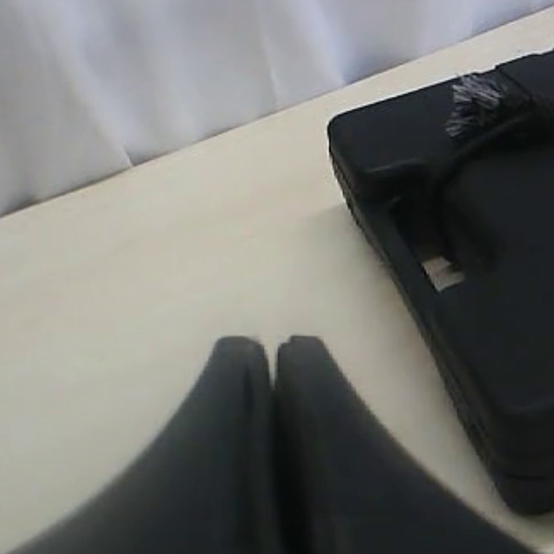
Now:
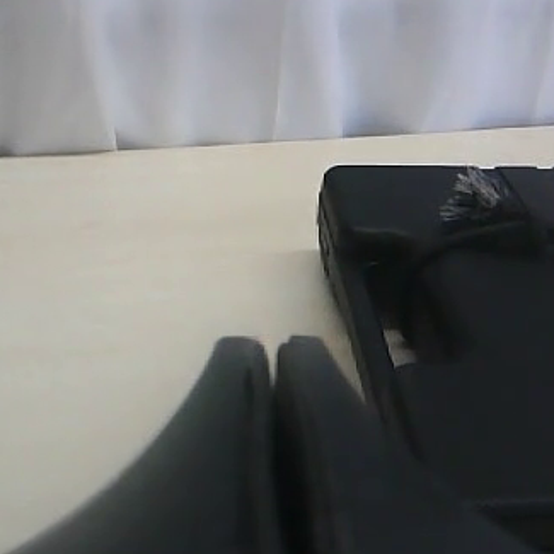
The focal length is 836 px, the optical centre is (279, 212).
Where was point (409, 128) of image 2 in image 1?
[410, 55]
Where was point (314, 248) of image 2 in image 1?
[340, 201]
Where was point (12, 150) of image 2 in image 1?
[35, 197]
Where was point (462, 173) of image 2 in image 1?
[457, 83]
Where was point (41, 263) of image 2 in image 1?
[87, 295]
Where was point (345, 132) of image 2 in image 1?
[346, 79]
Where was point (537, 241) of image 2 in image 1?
[550, 127]
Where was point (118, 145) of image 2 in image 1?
[132, 161]
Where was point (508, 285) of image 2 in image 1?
[532, 180]
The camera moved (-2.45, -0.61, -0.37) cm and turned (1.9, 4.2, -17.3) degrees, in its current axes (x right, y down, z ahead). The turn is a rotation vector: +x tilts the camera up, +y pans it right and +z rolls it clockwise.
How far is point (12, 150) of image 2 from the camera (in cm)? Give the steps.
Same point in image 1: (35, 197)
Lens distortion: small
With the camera's turn undone = (35, 197) rotated by (-1.9, -4.2, 17.3) degrees = (-20, 141)
Disparity in x = -20 - 12 = -32 px
Pixels from centre = -20 - 279 = -299 px
Depth = (focal length * move right - pixels from centre * move ahead) / disparity = (836 * (-2.45) - (-299) * (-0.37)) / (-32) = (-2048.2 - 110.63) / (-32) = -2158.83 / (-32) = 67.5 cm
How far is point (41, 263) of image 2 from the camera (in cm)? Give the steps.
Same point in image 1: (87, 295)
Lens distortion: small
With the camera's turn undone = (87, 295) rotated by (-1.9, -4.2, 17.3) degrees = (1, 253)
Disparity in x = 1 - 41 = -40 px
Pixels from centre = 1 - 279 = -278 px
Depth = (focal length * move right - pixels from centre * move ahead) / disparity = (836 * (-2.45) - (-278) * (-0.37)) / (-40) = (-2048.2 - 102.86) / (-40) = -2151.06 / (-40) = 53.8 cm
